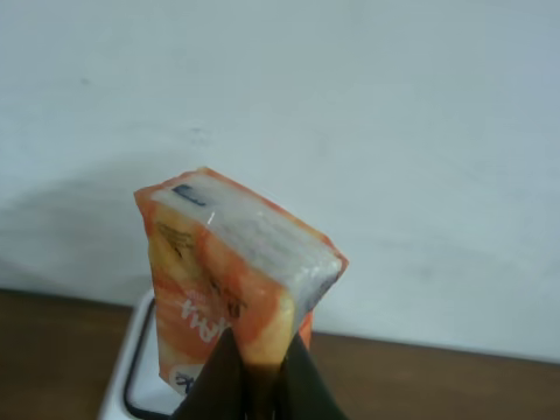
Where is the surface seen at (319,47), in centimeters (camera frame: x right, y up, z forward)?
(2.0, 8.3, 19.4)

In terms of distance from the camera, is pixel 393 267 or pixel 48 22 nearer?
pixel 48 22

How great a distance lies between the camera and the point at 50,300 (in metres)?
0.366

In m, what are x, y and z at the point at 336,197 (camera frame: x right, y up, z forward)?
(0.038, 0.008, 0.263)

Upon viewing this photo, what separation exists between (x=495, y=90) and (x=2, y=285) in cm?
45.7

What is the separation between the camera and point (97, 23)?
19.1 centimetres

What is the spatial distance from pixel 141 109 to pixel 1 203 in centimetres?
16.6

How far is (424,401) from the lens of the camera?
317 mm

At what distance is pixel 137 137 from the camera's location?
23.9cm

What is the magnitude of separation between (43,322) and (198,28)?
31.5 cm

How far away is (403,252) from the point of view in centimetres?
29.7

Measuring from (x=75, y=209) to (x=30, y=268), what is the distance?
11.6cm

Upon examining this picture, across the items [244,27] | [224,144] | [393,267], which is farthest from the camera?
[393,267]

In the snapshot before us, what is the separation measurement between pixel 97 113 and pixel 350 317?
10.71 inches

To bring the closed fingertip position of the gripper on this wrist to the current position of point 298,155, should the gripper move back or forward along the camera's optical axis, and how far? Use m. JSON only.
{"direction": "forward", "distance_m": 0.147}

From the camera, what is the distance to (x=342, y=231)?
285 millimetres

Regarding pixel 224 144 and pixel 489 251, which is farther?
pixel 489 251

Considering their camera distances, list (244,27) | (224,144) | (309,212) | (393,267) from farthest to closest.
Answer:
(393,267) > (309,212) > (224,144) > (244,27)

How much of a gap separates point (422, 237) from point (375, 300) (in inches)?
3.35

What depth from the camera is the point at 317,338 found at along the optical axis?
0.353 m

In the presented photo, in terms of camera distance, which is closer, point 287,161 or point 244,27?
point 244,27

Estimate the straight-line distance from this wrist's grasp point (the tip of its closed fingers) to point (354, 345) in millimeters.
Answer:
281

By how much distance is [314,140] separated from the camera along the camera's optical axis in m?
0.232

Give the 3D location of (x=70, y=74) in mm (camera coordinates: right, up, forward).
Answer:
(-121, 79, 211)

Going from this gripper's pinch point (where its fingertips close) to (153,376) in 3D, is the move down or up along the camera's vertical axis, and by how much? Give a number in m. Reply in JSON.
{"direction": "down", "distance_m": 0.076}

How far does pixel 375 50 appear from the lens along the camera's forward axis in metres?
0.194

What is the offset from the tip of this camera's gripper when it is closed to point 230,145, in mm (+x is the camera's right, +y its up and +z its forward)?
(-26, 76, 144)
